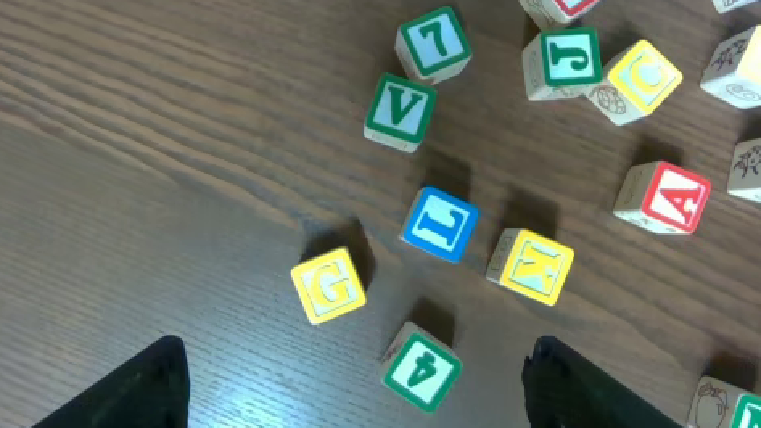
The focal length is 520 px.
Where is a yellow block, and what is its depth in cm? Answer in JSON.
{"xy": [325, 277], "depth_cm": 25.9}
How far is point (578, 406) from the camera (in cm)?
7.4
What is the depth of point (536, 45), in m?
0.276
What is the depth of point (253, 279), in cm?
28.9
